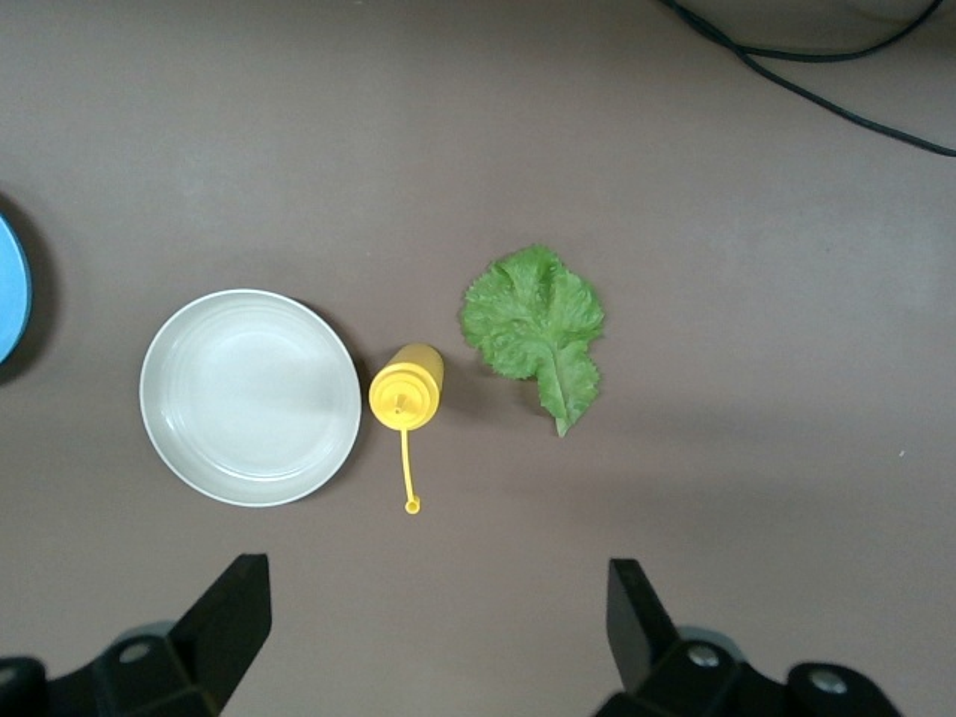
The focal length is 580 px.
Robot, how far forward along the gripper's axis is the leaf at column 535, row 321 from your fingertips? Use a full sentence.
In the gripper's forward direction, the gap from the tips to the leaf at column 535, row 321 measures 14.0 in.
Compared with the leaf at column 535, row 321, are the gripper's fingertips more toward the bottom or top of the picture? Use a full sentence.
The gripper's fingertips are nearer the bottom of the picture than the leaf at column 535, row 321.
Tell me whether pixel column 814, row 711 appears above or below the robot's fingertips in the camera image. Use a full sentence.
In the camera image, pixel column 814, row 711 is below the robot's fingertips.
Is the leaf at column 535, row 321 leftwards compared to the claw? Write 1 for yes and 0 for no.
0
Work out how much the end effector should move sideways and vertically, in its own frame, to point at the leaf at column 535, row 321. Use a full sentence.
The alignment correction needed for the leaf at column 535, row 321 in the tool frame is 2.4 in to the right and 2.1 in up.
